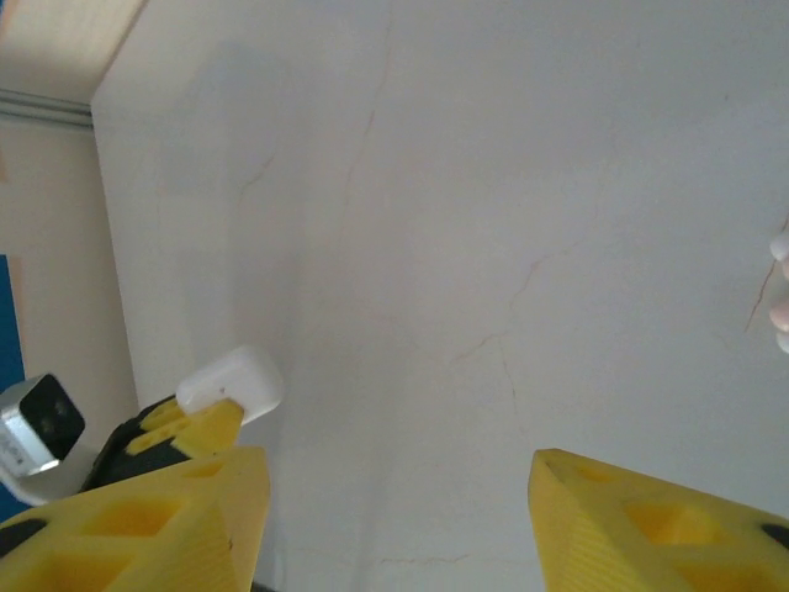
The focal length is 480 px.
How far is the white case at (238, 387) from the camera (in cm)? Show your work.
Actual span ~ 5.3 cm
Endpoints: (193, 412), (275, 367)
Span in pixels = sqrt((275 - 193)**2 + (412 - 367)**2) = 94 px
Distance from the camera = focal length * actual span / span in pixels = 480 * 5.3 / 94 = 27.1 cm
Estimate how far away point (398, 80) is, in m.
0.328
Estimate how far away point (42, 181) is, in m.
0.760
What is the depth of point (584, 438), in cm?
26.0
